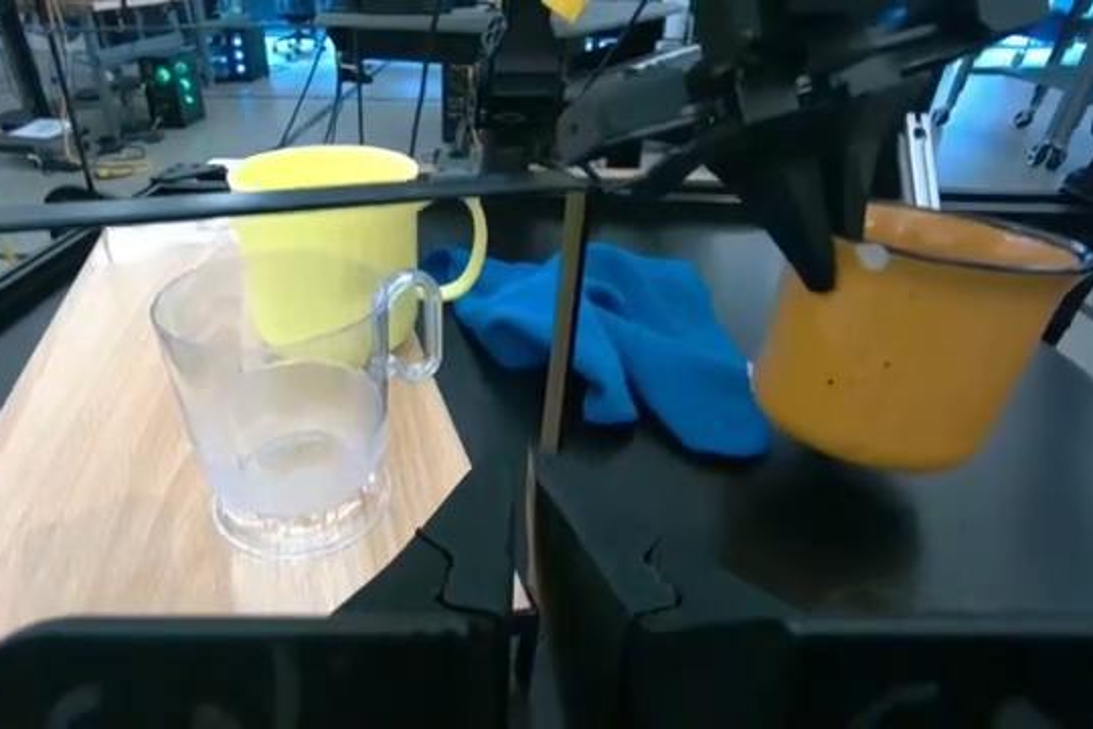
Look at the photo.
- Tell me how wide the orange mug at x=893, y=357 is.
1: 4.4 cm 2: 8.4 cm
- 2
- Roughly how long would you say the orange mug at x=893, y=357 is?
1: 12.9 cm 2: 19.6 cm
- 1
